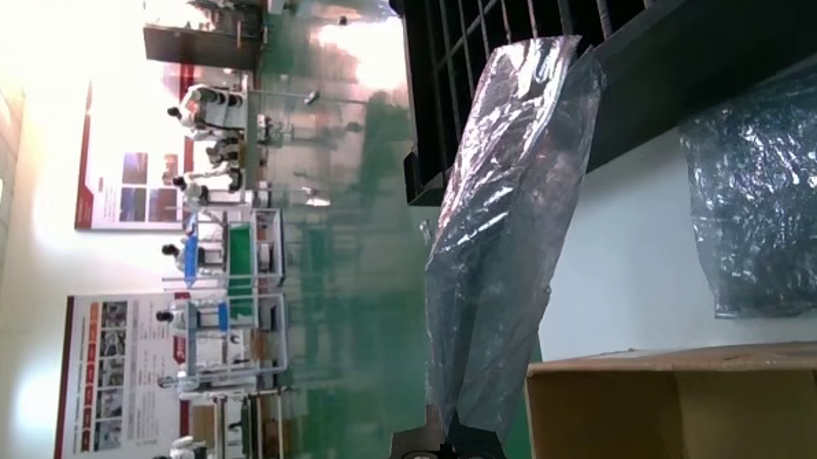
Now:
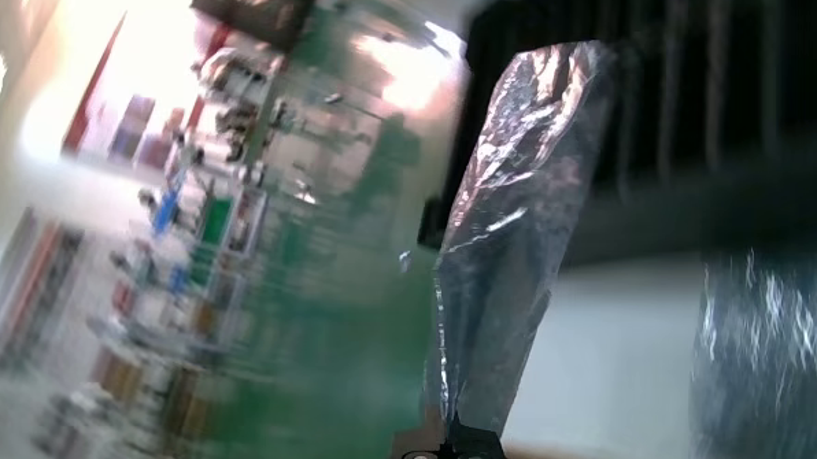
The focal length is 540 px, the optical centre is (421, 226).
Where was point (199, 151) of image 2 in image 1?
[203, 189]
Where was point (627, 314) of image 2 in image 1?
[625, 212]
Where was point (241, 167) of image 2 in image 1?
[247, 192]
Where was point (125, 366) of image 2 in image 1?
[206, 412]
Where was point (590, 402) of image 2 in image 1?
[615, 307]
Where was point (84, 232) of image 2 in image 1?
[126, 301]
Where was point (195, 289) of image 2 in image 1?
[244, 321]
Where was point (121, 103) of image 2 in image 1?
[116, 167]
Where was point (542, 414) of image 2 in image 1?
[575, 333]
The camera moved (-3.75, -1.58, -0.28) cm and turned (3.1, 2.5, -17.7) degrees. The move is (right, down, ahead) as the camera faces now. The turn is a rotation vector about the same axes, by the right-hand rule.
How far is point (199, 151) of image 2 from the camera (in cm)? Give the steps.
Same point in image 1: (203, 189)
Lens distortion: small
Corrected for the turn = (203, 189) rotated by (-3.1, -2.5, 17.7) degrees = (194, 148)
Disparity in x = 194 - 199 = -5 px, too small to triangulate
Depth by eye ≈ 524.9 cm
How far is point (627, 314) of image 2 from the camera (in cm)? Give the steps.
Same point in image 1: (625, 212)
Lens distortion: small
Corrected for the turn = (625, 212) rotated by (-3.1, -2.5, 17.7) degrees = (590, 299)
Disparity in x = 590 - 627 = -37 px
Pixels from centre = 590 - 421 = 169 px
Depth = (focal length · move right - pixels from centre · move ahead) / disparity = (540 · (-3.75) - 169 · (-0.28)) / (-37) = (-2025 - (-47.32)) / (-37) = -1977.68 / (-37) = 53.5 cm
